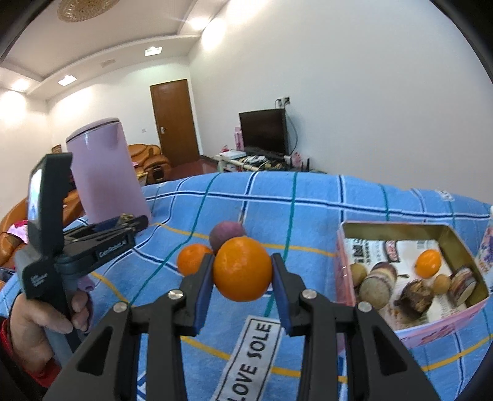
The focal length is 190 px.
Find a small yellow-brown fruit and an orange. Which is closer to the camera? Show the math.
Small yellow-brown fruit: pixel (358, 270), depth ≈ 16.2 cm
Orange: pixel (242, 263), depth ≈ 9.9 cm
Comparison: 9.9 < 16.2
Closer: orange
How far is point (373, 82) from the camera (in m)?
0.762
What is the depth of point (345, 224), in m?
0.206
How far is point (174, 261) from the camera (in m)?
0.245
